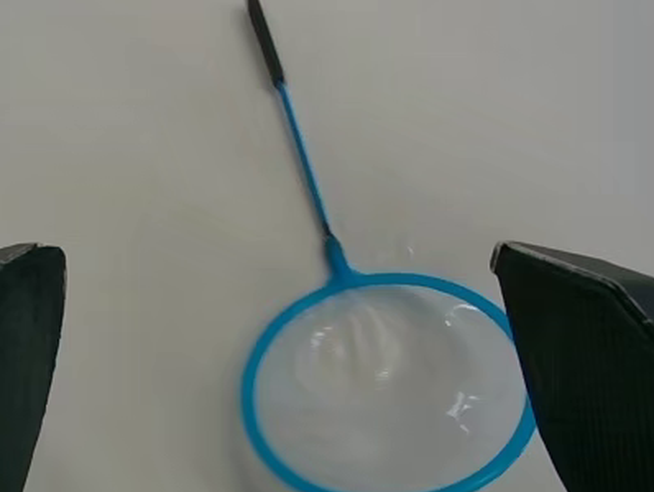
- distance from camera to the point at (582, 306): 8.0 cm
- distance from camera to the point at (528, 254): 9.7 cm
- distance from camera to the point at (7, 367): 7.0 cm
